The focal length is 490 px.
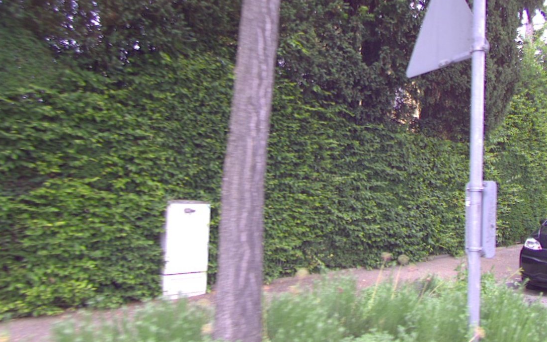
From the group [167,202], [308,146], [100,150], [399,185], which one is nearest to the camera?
[100,150]

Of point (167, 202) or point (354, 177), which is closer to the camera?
point (167, 202)

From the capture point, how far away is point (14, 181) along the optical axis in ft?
16.1

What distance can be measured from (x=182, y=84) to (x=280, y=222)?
235 cm

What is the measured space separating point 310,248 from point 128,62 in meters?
3.62

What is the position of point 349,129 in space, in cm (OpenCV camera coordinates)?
(119, -62, 768)

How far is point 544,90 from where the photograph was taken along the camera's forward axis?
40.2 ft

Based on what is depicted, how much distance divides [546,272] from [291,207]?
151 inches

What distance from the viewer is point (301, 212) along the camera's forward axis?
286 inches

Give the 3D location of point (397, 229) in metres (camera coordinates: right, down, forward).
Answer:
(2.13, 0.96, 8.36)

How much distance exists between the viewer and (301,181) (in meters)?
7.00

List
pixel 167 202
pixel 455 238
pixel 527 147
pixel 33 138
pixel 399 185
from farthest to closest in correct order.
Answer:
pixel 527 147 > pixel 455 238 > pixel 399 185 > pixel 167 202 > pixel 33 138

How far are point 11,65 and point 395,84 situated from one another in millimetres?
5513

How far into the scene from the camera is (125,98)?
5582 mm

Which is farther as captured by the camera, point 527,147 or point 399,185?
point 527,147

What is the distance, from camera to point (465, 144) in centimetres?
976

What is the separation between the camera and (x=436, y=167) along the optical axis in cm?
913

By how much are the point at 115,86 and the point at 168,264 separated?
2038mm

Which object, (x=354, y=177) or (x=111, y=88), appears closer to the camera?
(x=111, y=88)

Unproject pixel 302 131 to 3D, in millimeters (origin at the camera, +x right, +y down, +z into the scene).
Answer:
(438, -543, 7188)

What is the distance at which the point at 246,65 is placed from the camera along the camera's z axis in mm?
2725

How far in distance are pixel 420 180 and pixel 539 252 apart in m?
2.46

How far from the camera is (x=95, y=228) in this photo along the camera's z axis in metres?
5.38
